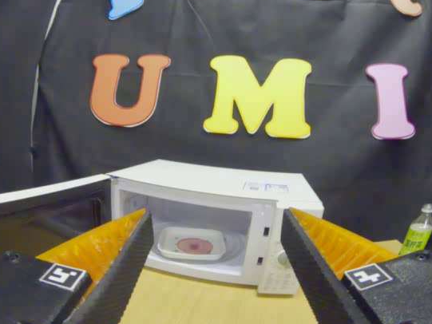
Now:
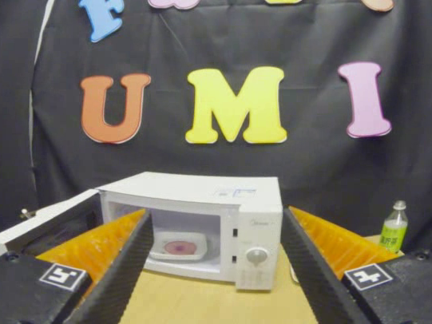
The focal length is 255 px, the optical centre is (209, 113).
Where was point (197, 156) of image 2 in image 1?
[213, 147]
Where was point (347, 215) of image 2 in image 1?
[363, 218]
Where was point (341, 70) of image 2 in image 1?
[369, 70]
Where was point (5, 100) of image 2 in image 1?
[10, 74]
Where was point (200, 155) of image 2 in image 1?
[217, 145]
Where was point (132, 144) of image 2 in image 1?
[144, 129]
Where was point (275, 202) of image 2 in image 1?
[310, 199]
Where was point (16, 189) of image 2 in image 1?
[11, 169]
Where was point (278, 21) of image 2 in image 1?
[308, 15]
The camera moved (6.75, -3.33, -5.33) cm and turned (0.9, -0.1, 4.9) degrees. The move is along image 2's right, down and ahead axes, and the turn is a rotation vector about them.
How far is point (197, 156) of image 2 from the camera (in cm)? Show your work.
In image 1: (213, 147)
Lens distortion: too large to triangulate
Estimated depth ≈ 84.8 cm
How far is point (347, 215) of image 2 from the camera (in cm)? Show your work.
In image 1: (363, 218)
Lens distortion: too large to triangulate
Estimated depth ≈ 67.8 cm
